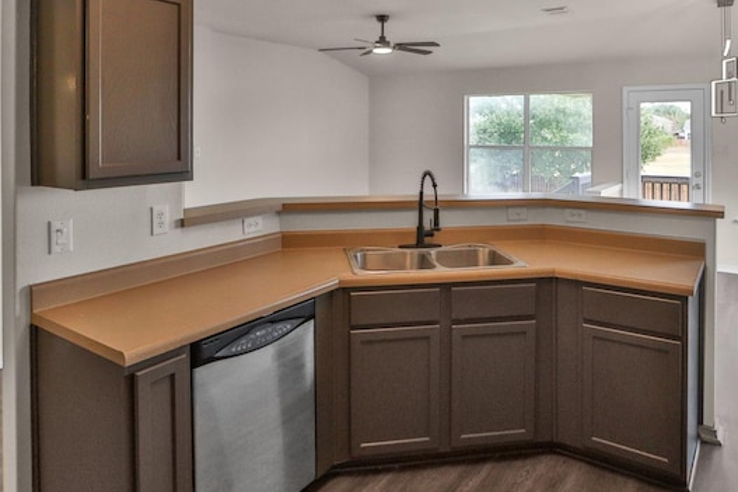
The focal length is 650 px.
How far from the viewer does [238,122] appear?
22.5ft

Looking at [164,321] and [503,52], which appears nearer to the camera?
[164,321]

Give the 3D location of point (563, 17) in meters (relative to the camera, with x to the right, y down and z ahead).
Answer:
(1.77, -2.08, 5.96)

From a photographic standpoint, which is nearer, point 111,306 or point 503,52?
point 111,306

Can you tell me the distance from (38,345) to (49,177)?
1.74 feet

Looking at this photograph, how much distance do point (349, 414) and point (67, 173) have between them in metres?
1.35

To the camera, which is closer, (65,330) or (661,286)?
(65,330)

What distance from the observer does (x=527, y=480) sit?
102 inches

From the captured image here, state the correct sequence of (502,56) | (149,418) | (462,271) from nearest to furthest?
(149,418) → (462,271) → (502,56)

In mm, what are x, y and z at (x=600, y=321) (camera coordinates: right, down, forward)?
(911, 298, 2568)

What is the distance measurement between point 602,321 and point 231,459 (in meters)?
1.49

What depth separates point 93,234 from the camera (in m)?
2.23

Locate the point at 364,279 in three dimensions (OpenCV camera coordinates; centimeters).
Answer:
(-2, 13, 248)

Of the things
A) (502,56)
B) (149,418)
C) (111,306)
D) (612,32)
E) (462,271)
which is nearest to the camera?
(149,418)

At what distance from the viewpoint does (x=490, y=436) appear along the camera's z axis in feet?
8.86

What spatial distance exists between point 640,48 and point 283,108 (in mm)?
3935

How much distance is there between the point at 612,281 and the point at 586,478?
2.62ft

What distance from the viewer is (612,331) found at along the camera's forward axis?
2535 millimetres

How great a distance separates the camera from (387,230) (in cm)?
323

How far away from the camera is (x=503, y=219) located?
335 cm

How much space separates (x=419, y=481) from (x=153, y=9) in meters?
1.96

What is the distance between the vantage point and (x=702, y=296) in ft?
9.14

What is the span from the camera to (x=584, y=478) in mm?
2587
